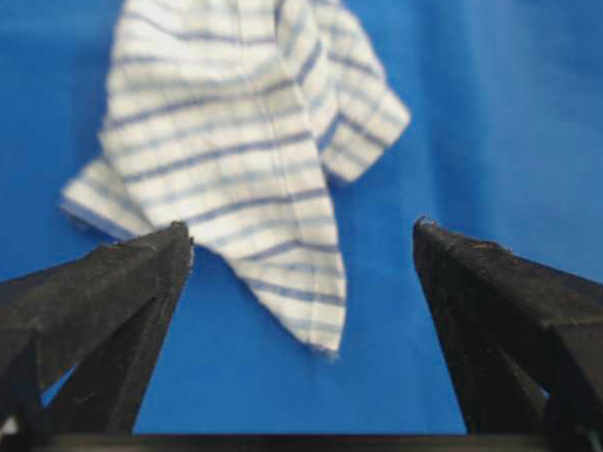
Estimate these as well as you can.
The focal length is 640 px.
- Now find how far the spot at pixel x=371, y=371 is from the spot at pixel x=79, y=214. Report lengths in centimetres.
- Just about 18.1 centimeters.
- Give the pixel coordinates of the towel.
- x=233, y=128
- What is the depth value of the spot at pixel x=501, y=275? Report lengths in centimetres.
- Around 11.6 centimeters.
